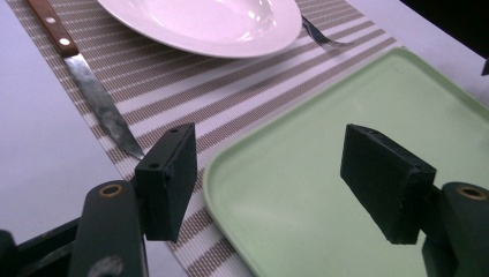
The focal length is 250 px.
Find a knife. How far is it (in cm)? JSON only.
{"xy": [99, 100], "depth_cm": 18.4}
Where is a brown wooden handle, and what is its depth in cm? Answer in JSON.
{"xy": [64, 42], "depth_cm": 19.3}
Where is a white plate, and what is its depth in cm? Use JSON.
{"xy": [218, 28], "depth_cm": 26.7}
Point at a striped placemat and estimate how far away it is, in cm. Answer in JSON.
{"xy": [172, 87], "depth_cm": 21.4}
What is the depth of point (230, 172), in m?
0.181
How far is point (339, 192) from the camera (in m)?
0.199
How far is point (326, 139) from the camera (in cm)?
22.8
